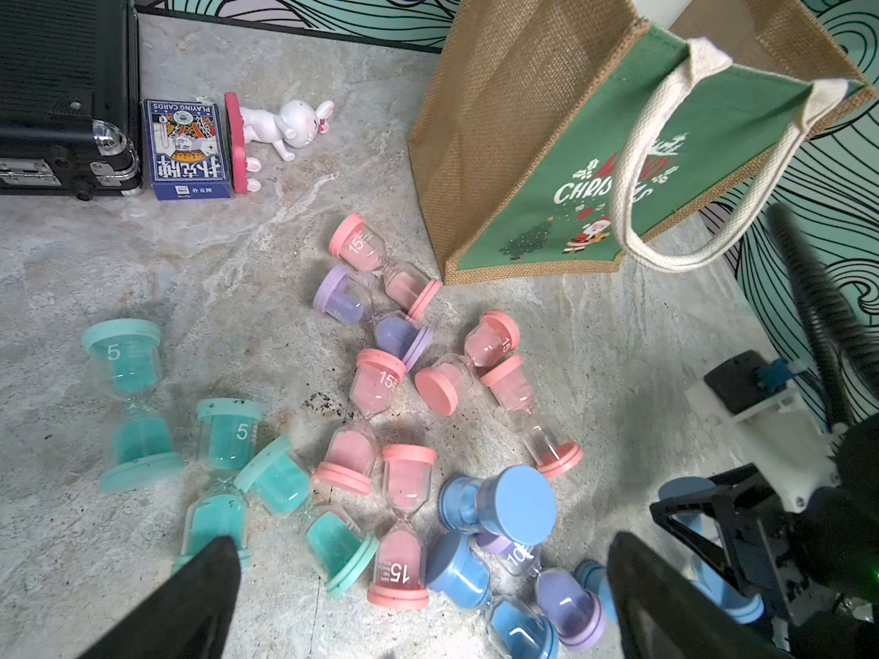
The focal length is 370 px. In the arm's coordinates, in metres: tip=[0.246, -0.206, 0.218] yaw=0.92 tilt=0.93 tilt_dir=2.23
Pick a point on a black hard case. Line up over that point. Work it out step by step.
Black hard case: pixel (21, 74)
Where the gripper would land: (335, 523)
Error right in the image: about -0.246 m
Error up in the image: about 0.274 m
Image right, in the arm's axes = (cos(yaw), sin(yaw)) = (cos(0.92), sin(0.92)) = (0.606, 0.796)
Image up, in the arm's axes = (-sin(yaw), cos(yaw)) = (-0.796, 0.606)
Move = error right * image right + error up * image up = -0.246 * (0.606, 0.796) + 0.274 * (-0.796, 0.606) = (-0.367, -0.030) m
New position = tip + move = (0.246, -0.206) + (-0.367, -0.030) = (-0.121, -0.236) m
Length of the move = sqrt((-0.367)^2 + (-0.030)^2) = 0.368 m
Lined up before the move (within 0.02 m)? 0.368 >= 0.02, so no
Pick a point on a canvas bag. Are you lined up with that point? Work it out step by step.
Canvas bag: pixel (589, 124)
Where the gripper would land: (335, 523)
Error right in the image: about 0.117 m
Error up in the image: about 0.214 m
Image right, in the arm's axes = (cos(yaw), sin(yaw)) = (cos(0.92), sin(0.92)) = (0.606, 0.796)
Image up, in the arm's axes = (-sin(yaw), cos(yaw)) = (-0.796, 0.606)
Move = error right * image right + error up * image up = 0.117 * (0.606, 0.796) + 0.214 * (-0.796, 0.606) = (-0.099, 0.223) m
New position = tip + move = (0.246, -0.206) + (-0.099, 0.223) = (0.147, 0.017) m
Length of the move = sqrt((-0.099)^2 + 0.223^2) = 0.244 m
Lined up (within 0.02 m)? 0.244 >= 0.02, so no
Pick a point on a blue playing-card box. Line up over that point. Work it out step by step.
Blue playing-card box: pixel (189, 168)
Where the gripper would land: (335, 523)
Error right in the image: about -0.147 m
Error up in the image: about 0.264 m
Image right, in the arm's axes = (cos(yaw), sin(yaw)) = (cos(0.92), sin(0.92)) = (0.606, 0.796)
Image up, in the arm's axes = (-sin(yaw), cos(yaw)) = (-0.796, 0.606)
Move = error right * image right + error up * image up = -0.147 * (0.606, 0.796) + 0.264 * (-0.796, 0.606) = (-0.299, 0.043) m
New position = tip + move = (0.246, -0.206) + (-0.299, 0.043) = (-0.053, -0.163) m
Length of the move = sqrt((-0.299)^2 + 0.043^2) = 0.302 m
Lined up before the move (within 0.02 m)? 0.302 >= 0.02, so no
